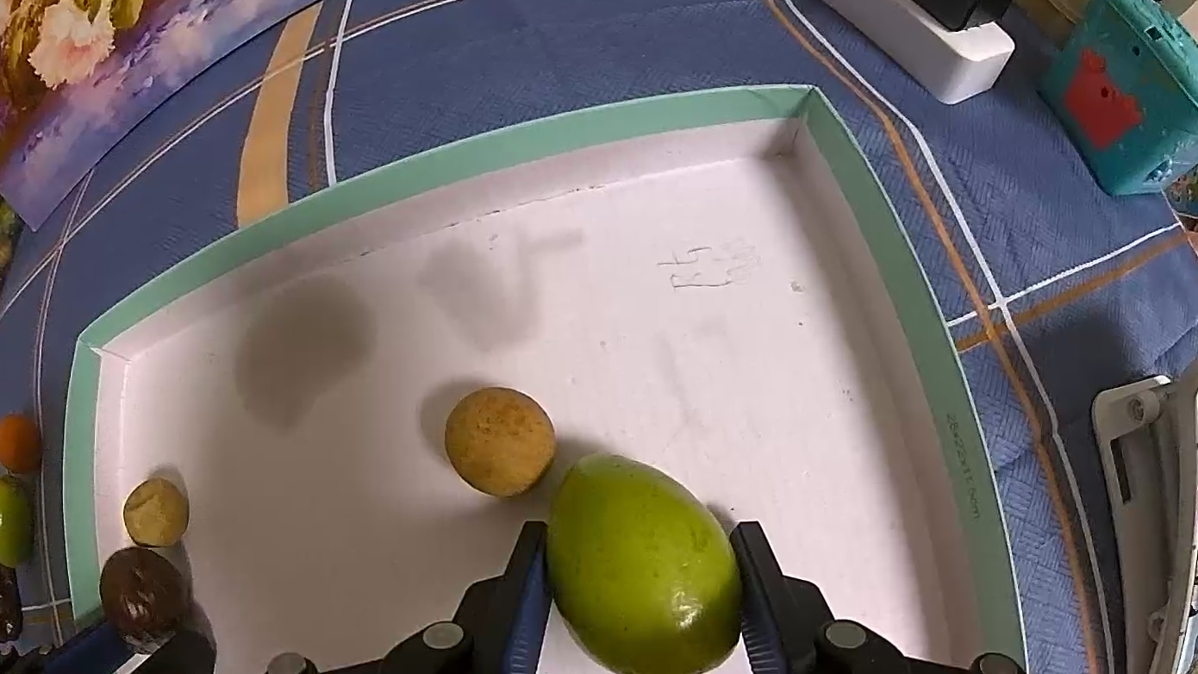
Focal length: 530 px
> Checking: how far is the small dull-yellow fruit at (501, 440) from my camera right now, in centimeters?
11.4 centimeters or so.
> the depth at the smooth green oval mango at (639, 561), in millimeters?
Roughly 92 millimeters from the viewpoint.
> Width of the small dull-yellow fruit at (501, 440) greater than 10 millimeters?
yep
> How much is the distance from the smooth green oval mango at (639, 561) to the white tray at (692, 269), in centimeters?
Close to 8.6 centimeters.
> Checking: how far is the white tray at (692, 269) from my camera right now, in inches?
It's roughly 5.7 inches from the lens.
